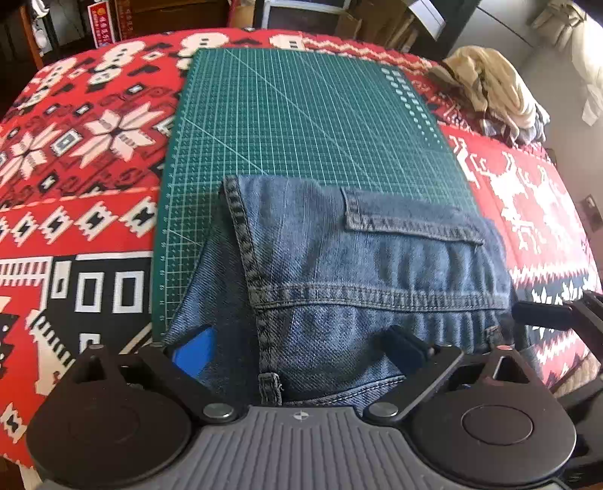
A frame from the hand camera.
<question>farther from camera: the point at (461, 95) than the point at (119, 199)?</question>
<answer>yes</answer>
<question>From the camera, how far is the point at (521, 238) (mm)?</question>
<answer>The camera is 256 mm from the point at (521, 238).</answer>
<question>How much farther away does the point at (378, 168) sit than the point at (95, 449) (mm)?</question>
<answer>That's about 205 mm.</answer>
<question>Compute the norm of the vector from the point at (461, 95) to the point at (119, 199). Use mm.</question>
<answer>The distance is about 482 mm.</answer>
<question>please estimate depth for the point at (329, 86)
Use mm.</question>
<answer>I'd estimate 281 mm.</answer>
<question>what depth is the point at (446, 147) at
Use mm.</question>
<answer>Estimated at 279 mm.</answer>
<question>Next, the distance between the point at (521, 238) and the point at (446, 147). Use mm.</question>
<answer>That's roughly 141 mm.</answer>
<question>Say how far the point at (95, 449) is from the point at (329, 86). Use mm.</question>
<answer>About 356 mm apart.</answer>
